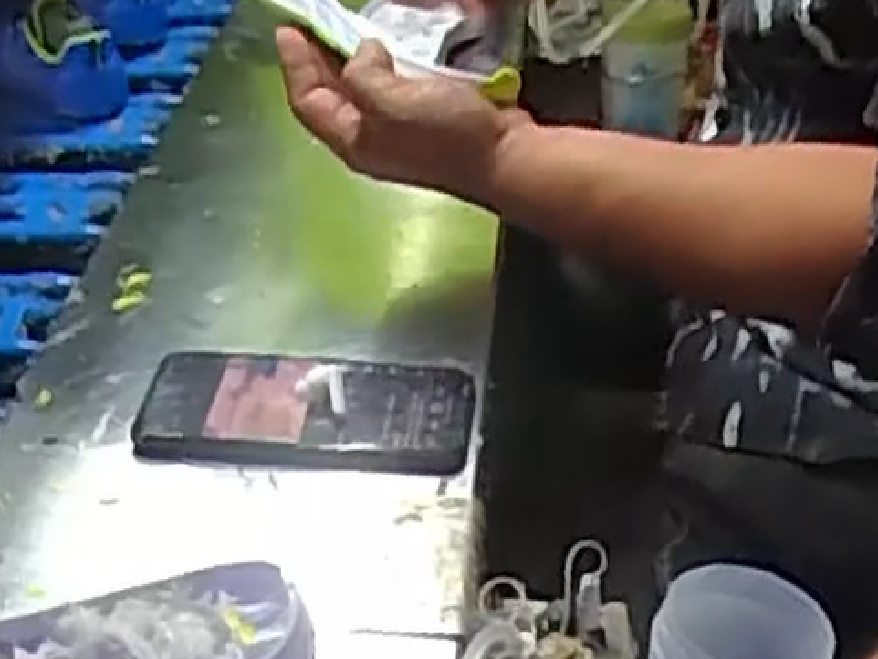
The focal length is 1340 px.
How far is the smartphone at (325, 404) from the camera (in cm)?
66.0
